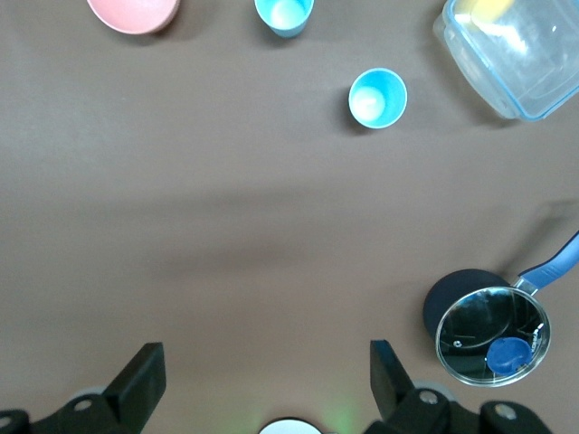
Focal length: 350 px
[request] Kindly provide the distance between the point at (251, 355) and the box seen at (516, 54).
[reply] 25.8 in
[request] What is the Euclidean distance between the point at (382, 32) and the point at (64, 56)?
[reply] 19.7 in
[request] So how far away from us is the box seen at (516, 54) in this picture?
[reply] 19.8 in
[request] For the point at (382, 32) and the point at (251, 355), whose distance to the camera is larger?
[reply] the point at (251, 355)
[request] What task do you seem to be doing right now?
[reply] I can't tell for sure, but I may be about to handle some kitchenware, as nothing is visibly in my gripper.
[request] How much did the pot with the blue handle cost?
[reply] I can't tell its price from the photo.
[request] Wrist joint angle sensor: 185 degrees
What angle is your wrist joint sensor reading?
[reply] 185 degrees.
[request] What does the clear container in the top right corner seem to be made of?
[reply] It seems to be made of clear plastic or glass.
